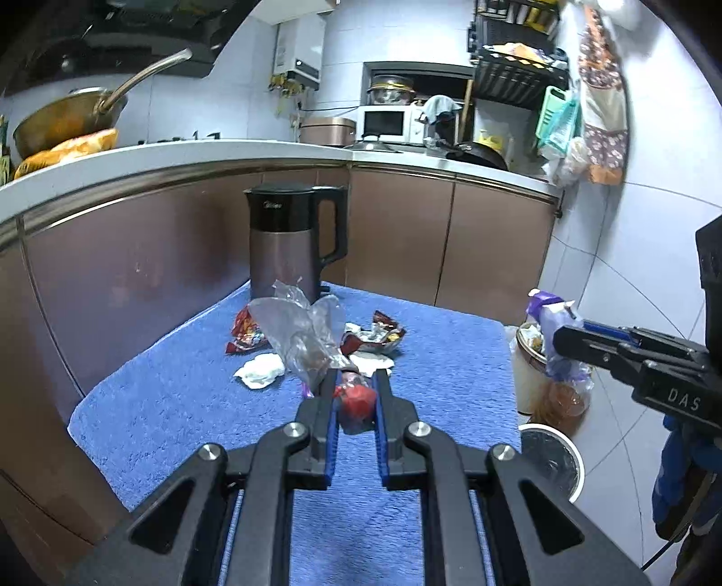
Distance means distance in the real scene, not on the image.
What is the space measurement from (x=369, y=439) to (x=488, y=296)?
1049 millimetres

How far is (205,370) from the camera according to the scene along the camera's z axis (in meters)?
0.372

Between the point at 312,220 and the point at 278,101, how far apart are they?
1.311 meters

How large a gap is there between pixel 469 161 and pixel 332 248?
2.290ft

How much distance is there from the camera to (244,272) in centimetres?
63.8

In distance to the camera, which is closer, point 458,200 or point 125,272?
point 125,272

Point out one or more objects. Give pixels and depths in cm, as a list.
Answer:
- round white-rimmed container [553, 460]: 47.7 cm
- purple wrapper [548, 316]: 14.9 cm
- silver-red wrapper [375, 336]: 46.9 cm
- blue towel [181, 406]: 30.2 cm
- dark electric kettle [289, 248]: 49.4 cm

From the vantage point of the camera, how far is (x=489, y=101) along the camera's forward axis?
1153 mm

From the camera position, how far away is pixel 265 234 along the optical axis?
0.476m

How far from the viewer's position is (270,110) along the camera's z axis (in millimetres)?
1229

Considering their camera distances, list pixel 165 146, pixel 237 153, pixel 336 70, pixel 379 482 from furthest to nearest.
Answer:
1. pixel 336 70
2. pixel 237 153
3. pixel 165 146
4. pixel 379 482

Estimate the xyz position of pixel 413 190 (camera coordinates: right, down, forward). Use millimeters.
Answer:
(233, -468, 1069)

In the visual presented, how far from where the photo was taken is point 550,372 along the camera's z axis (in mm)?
144

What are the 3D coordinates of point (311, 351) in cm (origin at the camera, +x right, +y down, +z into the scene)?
(-2.4, 2.5, 14.2)

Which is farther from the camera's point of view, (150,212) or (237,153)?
(237,153)

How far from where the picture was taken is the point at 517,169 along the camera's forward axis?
1.232 m

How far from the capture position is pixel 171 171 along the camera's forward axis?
362 mm

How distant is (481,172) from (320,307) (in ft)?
3.500
